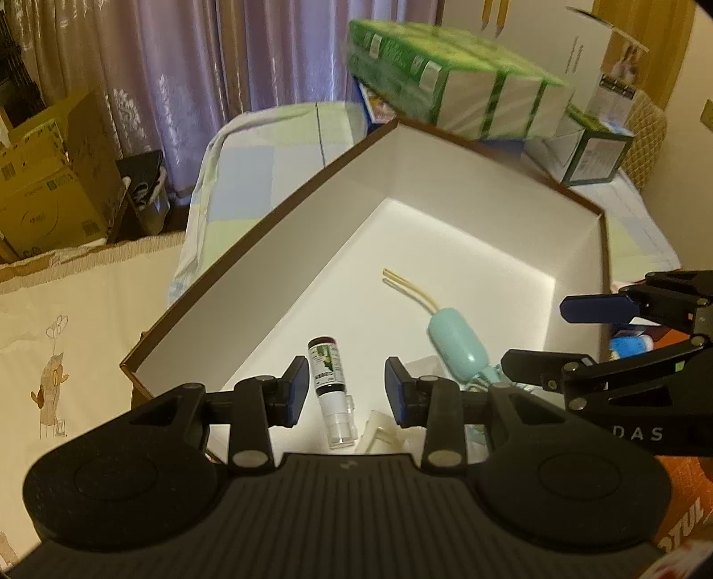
the small spray bottle grasp width:
23 millimeters
the white-lined box seen at (285, 267)–the small spray bottle seen at (330, 392) distance:
103 millimeters
distance from camera to the small spray bottle:
240 millimeters
range to the white-lined box:
262 millimeters
